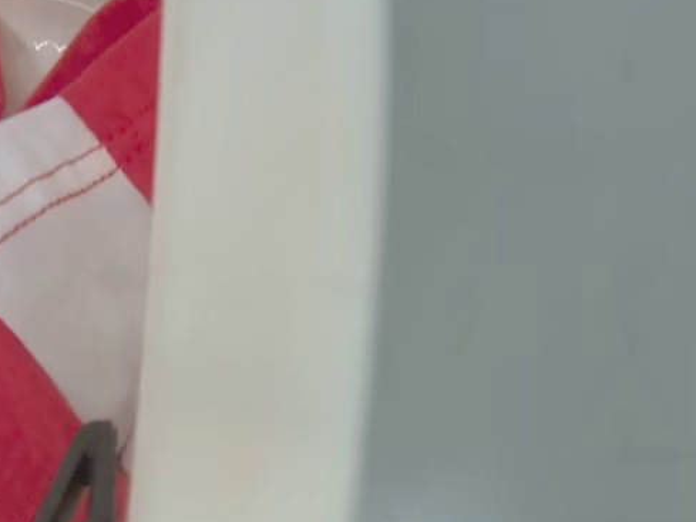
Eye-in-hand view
From this vantage point, how far off is the surface at <487, 30>?
a) 8.1 cm
b) 17.0 cm
Answer:
b
Estimate the camera's range to the surface at <4, 249>.
a) 5.1 cm
b) 9.1 cm
Answer:
b
Tell me how far it is between the surface at <642, 20> and the surface at <487, 30>.
a) 2.0 cm
b) 3.1 cm
Answer:
b
Is the surface at <695, 384> less than 10 cm from the camera?
a) No
b) Yes
Answer:
a
Find which of the surface at <646, 464> and the surface at <43, 37> lies farther from the camera.
a) the surface at <646, 464>
b) the surface at <43, 37>
Answer:
a
Tell me the distance from the camera to the surface at <673, 289>.
a) 36.2 cm
b) 17.1 cm
Answer:
b
